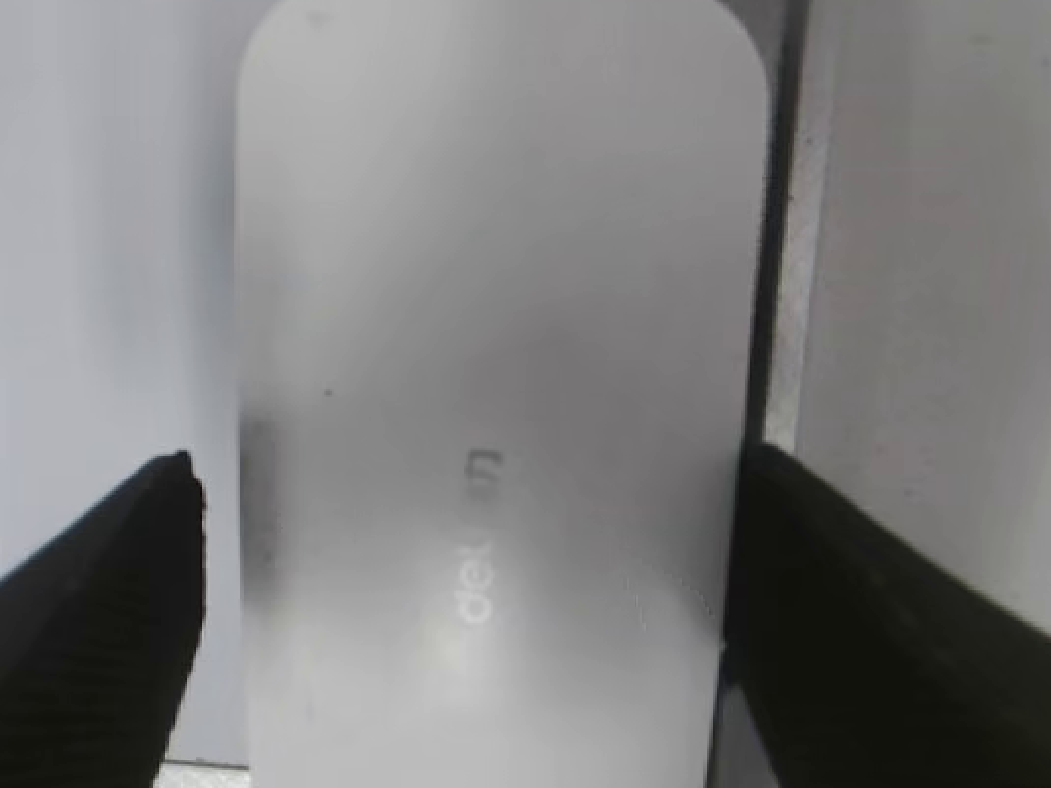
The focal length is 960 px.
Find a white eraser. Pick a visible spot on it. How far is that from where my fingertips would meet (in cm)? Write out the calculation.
Where the fingertips would meet: pixel (458, 513), depth ≈ 12.1 cm
White eraser: pixel (496, 270), depth ≈ 11.0 cm
Ahead = object depth - fingertip depth = 11.0 - 12.1 = -1.1 cm
Right of the fingertips ≈ 0.4 cm
Down from the fingertips ≈ -3.0 cm
Straight-line distance = √(ahead² + right² + down²) = √((-1.1)² + 0.4² + (-3.0)²) = 3.2 cm
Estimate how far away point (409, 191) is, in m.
0.110
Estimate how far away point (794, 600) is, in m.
0.099
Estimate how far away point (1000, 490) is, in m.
0.151
